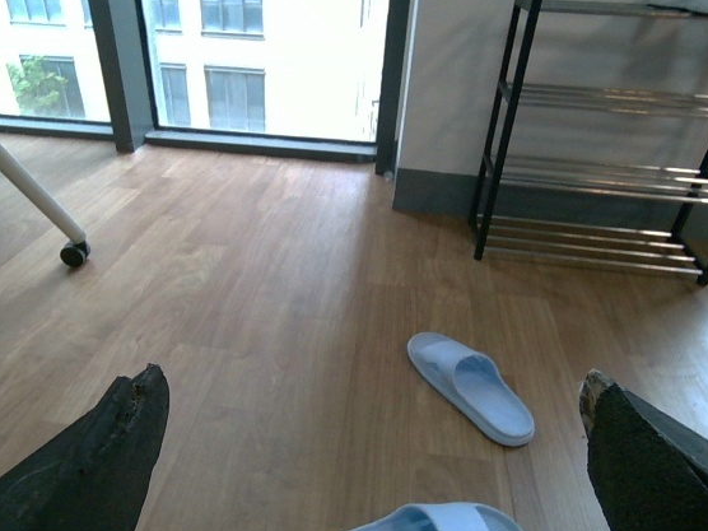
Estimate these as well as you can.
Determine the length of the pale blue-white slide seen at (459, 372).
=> 0.239 metres.
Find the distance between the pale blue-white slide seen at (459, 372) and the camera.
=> It's about 0.779 metres away.
